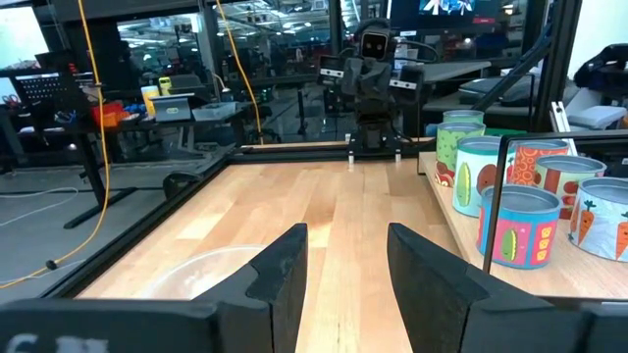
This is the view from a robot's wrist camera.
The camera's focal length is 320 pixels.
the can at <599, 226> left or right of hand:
right
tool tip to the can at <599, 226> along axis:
16.1 centimetres
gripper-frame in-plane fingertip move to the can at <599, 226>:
right by 24.8 centimetres, down by 8.4 centimetres
